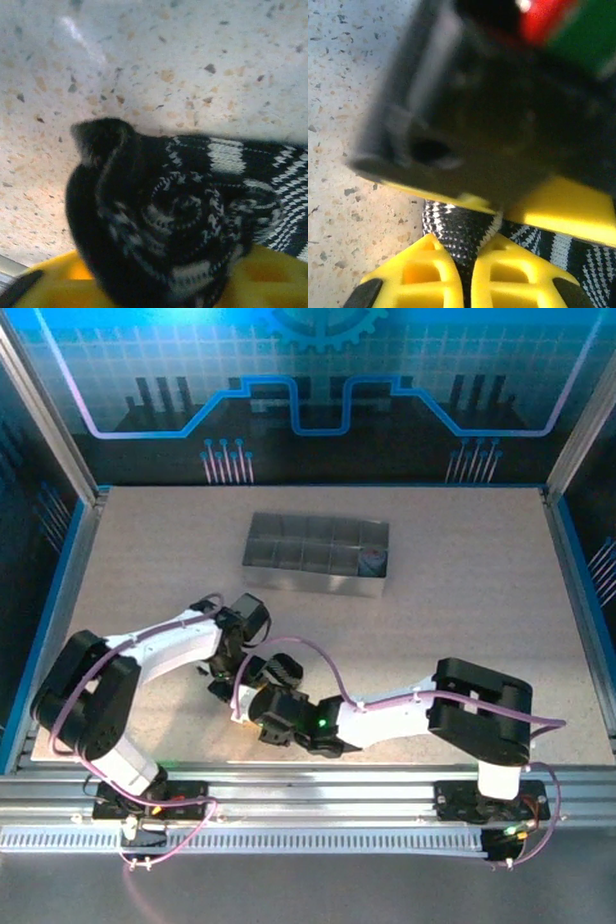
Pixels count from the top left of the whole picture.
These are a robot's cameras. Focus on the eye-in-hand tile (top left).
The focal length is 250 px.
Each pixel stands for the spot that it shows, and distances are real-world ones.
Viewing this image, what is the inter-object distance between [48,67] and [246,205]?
2.83 inches

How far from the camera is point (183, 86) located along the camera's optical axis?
69mm

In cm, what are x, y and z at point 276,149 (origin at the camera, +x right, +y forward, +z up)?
(4.0, 7.7, 0.2)

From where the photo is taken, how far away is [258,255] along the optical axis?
0.069 metres

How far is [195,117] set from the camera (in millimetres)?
75

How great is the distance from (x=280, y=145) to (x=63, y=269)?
73 millimetres

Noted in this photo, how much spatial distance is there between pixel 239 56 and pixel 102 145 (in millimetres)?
43

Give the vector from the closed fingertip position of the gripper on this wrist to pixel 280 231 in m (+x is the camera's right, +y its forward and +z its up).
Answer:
(0.042, 0.002, 0.003)

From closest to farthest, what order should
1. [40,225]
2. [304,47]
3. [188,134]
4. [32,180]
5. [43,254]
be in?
[304,47], [188,134], [32,180], [40,225], [43,254]

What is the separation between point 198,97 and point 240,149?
0.022m

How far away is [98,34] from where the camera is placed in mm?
62

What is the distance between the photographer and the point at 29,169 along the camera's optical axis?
9.7 cm

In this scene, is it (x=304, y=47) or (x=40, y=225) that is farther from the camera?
(x=40, y=225)

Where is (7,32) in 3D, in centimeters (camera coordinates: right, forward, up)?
(-3.6, 6.4, 3.0)

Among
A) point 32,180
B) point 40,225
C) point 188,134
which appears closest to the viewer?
point 188,134

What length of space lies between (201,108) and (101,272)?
50mm

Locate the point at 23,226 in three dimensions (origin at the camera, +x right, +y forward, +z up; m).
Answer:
(-0.063, 0.125, -0.035)

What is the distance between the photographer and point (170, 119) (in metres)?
0.076

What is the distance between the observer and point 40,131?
0.277 feet

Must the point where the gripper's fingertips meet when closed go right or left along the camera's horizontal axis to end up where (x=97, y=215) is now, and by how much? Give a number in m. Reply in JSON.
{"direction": "left", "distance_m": 0.021}

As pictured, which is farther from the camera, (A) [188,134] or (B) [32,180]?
(B) [32,180]

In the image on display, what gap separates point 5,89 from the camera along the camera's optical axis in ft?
0.247

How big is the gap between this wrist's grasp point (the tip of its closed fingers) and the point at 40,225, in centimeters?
6.9

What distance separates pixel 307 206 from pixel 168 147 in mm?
56

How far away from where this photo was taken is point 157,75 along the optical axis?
67mm

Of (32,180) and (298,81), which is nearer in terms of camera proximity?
(298,81)

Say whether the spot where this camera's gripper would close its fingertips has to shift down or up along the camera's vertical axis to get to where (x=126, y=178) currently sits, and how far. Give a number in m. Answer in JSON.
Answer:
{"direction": "up", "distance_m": 0.028}
